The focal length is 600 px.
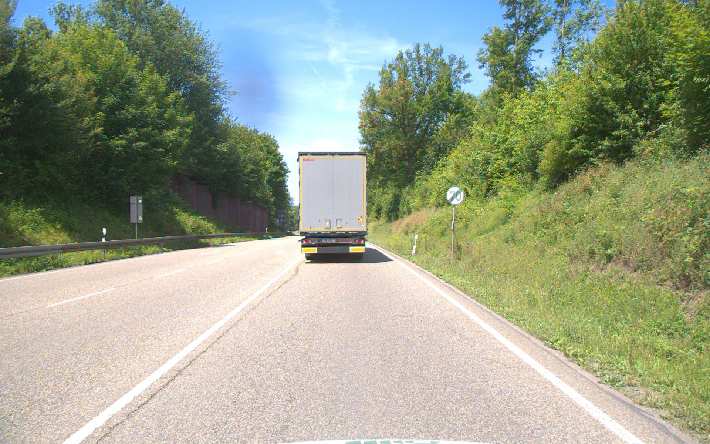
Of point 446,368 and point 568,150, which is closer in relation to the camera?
point 446,368

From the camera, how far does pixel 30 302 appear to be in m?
12.4

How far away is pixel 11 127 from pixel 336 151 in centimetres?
1432

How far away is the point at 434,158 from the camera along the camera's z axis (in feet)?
181

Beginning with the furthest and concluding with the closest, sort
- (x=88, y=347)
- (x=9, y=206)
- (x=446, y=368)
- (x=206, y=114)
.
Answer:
(x=206, y=114) → (x=9, y=206) → (x=88, y=347) → (x=446, y=368)

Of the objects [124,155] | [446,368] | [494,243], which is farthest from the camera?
[124,155]

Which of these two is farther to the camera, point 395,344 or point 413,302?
point 413,302

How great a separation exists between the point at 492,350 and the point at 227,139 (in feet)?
192

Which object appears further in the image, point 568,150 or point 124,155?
point 124,155

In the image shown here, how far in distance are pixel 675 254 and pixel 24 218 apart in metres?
24.4

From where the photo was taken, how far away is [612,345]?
728cm

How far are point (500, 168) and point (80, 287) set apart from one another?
17.4 m

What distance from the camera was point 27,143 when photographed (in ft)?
88.0

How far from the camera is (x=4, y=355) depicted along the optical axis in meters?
7.16

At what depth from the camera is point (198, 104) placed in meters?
63.3

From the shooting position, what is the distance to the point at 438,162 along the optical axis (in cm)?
5418

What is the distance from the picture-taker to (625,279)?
10113 mm

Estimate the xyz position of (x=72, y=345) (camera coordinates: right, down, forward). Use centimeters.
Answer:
(-365, 154, 756)

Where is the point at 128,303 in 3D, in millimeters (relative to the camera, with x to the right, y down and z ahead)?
(-4513, 1586, 11600)

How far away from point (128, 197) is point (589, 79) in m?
28.3

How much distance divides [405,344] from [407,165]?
6107 cm

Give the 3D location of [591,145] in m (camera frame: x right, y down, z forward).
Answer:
(6.77, -2.03, 17.51)

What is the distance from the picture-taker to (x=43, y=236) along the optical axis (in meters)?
24.3
